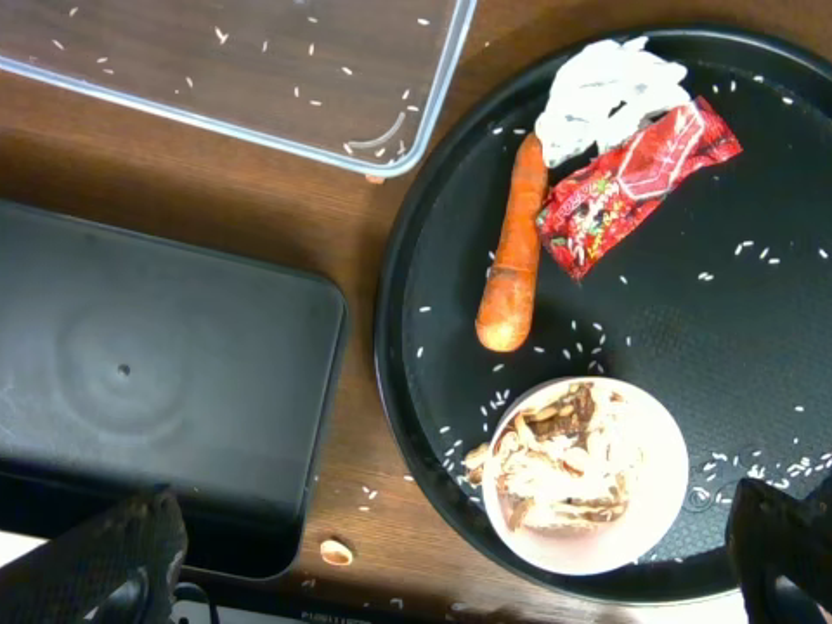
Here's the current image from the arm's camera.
hmm, the brownish food scraps... left of my hand or right? Answer in a sentence.
Answer:
The lateral correction needed for the brownish food scraps is to the right.
How far is the round black tray at pixel [806, 347] from the end effector fingertips? Answer in a sentence.
Answer:
Measured from the fingertips, the round black tray at pixel [806, 347] is 35.6 centimetres away.
quick check: the small white bowl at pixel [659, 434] left or right of the tool tip
Tell me briefly.
Answer:
The small white bowl lies to the gripper's right.
which closer to fingertip, the shallow black tray at pixel [113, 383] or the carrot stick
Answer in a sentence.
Answer:
Between the shallow black tray at pixel [113, 383] and the carrot stick, the end effector is closest to the carrot stick.
side-to-side offset of the red-and-silver wrapper from fingertips
Answer in a sentence.
Answer:
In the left-right direction, the red-and-silver wrapper is displaced from the claw by 10.1 centimetres to the right.
How far forward until the jaws are level with the brownish food scraps? Answer in a sentence.
Answer:
The approach depth from the fingertips to the brownish food scraps is about 19.8 centimetres.
How far forward of the tool tip is the red-and-silver wrapper, along the tool axis? Answer in a sentence.
Answer:
Along the tool axis, the red-and-silver wrapper sits beyond the tool tip by 26.1 centimetres.
